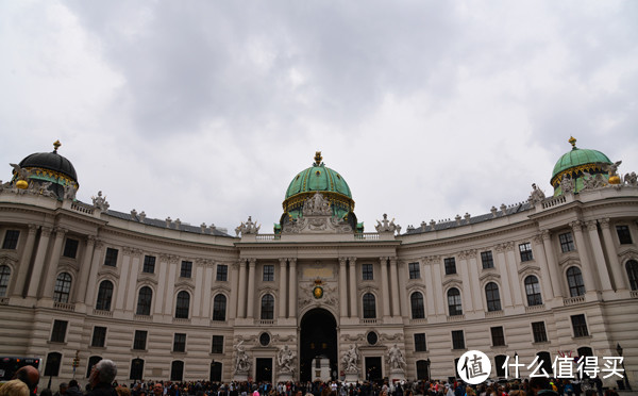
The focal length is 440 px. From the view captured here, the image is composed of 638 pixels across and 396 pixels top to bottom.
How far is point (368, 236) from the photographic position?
52.9 m

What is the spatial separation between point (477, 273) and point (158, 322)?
113 feet

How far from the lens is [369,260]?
51.7m

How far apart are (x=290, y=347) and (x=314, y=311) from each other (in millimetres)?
5469

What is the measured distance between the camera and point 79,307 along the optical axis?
136ft

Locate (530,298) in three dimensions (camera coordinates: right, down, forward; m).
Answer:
(21.30, 10.14, 44.38)

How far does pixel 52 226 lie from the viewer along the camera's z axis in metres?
41.5

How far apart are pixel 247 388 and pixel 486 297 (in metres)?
26.2

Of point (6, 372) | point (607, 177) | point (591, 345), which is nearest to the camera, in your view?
point (6, 372)

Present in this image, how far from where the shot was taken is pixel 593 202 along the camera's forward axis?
136ft

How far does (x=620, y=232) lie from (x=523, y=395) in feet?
129

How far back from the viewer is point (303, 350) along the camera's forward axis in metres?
50.3

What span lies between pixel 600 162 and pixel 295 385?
39.8 meters

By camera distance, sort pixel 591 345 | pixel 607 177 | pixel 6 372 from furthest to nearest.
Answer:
pixel 607 177
pixel 591 345
pixel 6 372

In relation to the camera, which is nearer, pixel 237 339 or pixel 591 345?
pixel 591 345

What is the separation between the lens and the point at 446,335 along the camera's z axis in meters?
47.1

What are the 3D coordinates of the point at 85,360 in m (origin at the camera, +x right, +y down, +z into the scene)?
(-21.49, 14.93, 40.50)

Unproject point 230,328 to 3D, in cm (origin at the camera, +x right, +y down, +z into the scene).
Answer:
(-983, 1442, 4869)

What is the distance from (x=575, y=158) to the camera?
49812mm

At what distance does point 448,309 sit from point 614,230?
17780 millimetres

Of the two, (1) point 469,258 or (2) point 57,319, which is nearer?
(2) point 57,319

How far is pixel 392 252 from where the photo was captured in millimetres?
50875

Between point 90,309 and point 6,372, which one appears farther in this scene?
point 90,309
